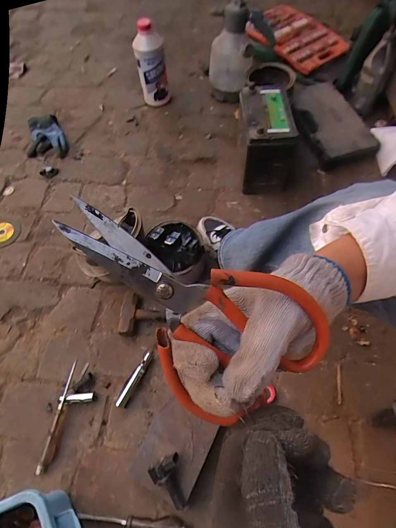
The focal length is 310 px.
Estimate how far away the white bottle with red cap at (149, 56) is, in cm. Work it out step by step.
Edges: (141, 17), (161, 106)
Real size ≈ 26.0 cm
Size in the image = √((161 - 141)² + (106 - 17)²) = 91 px
Distance from the camera = focal length × real size / size in the image = 310 × 26.0 / 91 = 88.6 cm
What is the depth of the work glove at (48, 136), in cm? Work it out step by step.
Edges: (33, 116), (33, 157)
Real size ≈ 12.6 cm
Size in the image = 157 - 116 = 41 px
Distance from the camera = focal length × real size / size in the image = 310 × 12.6 / 41 = 95.3 cm
